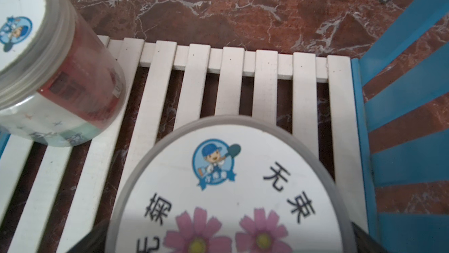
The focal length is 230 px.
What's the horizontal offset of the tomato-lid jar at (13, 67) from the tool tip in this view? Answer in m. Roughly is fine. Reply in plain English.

I'd say 0.10 m left.

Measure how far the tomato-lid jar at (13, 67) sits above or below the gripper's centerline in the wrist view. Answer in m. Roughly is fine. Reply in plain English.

A correction of 0.05 m up.

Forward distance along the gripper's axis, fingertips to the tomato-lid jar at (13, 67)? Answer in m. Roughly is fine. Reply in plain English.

0.03 m or so.

